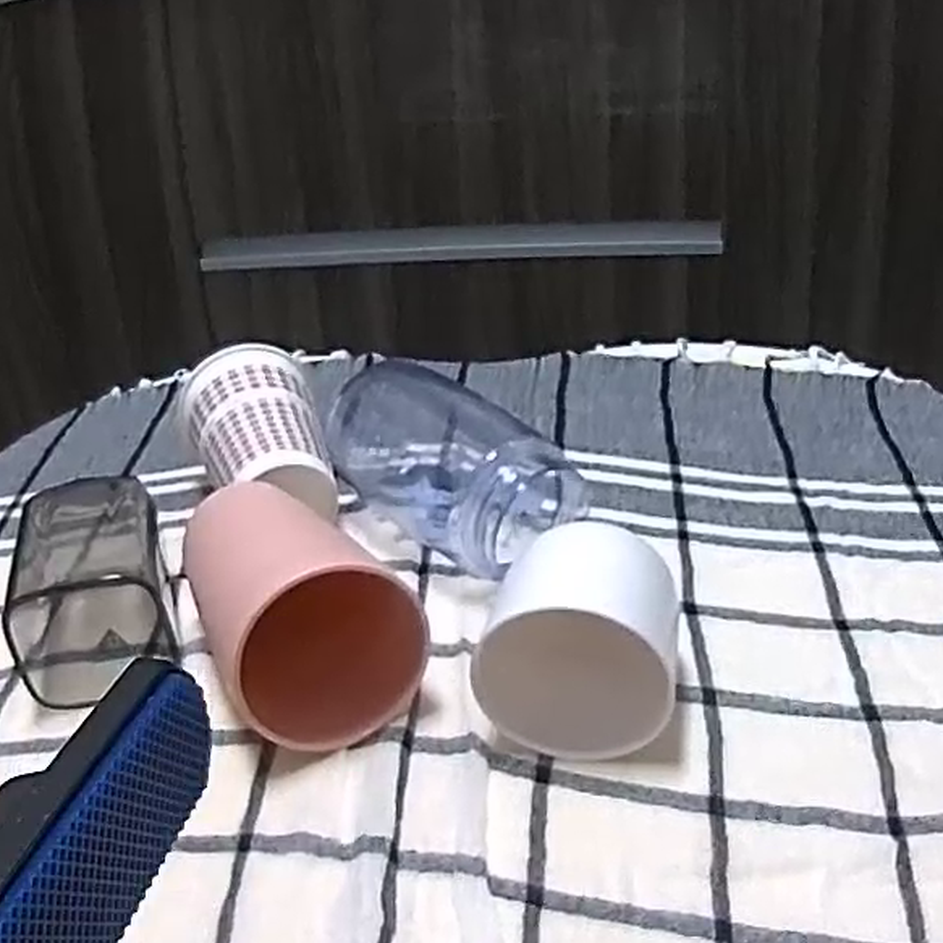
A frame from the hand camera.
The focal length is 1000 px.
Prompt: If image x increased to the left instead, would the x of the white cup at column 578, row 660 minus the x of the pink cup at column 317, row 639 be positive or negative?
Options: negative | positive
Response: negative

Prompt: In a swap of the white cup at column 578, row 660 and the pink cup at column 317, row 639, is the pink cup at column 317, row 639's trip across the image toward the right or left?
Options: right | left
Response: right

